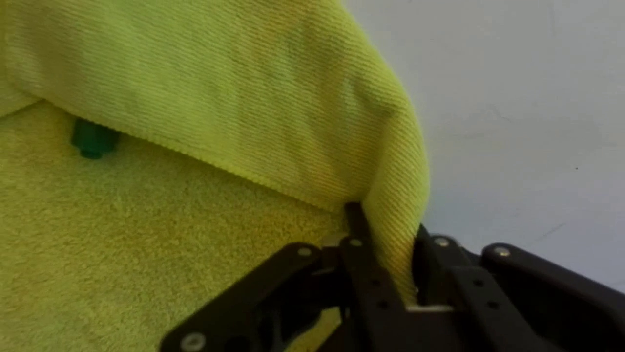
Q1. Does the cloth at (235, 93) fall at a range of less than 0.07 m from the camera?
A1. no

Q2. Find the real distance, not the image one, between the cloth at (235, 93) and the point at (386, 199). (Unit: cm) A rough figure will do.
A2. 8 cm

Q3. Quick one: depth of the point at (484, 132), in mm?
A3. 159 mm

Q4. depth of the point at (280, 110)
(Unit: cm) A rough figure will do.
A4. 15 cm

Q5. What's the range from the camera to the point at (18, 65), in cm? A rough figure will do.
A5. 16 cm

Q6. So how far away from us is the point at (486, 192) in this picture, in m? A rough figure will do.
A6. 0.16 m

